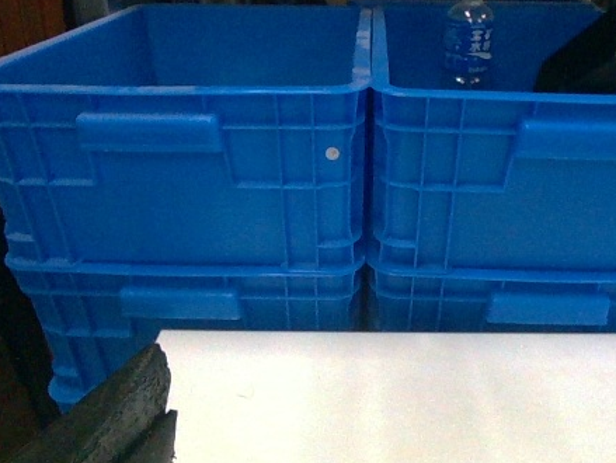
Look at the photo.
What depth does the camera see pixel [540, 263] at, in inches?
Approximately 18.2 in.
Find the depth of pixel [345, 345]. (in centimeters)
Approximately 47.3 cm.
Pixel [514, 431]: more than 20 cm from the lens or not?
Yes.
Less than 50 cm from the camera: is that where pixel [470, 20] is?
No.
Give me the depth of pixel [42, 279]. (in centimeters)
Approximately 50.2 cm.
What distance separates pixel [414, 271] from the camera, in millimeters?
Approximately 471 mm.
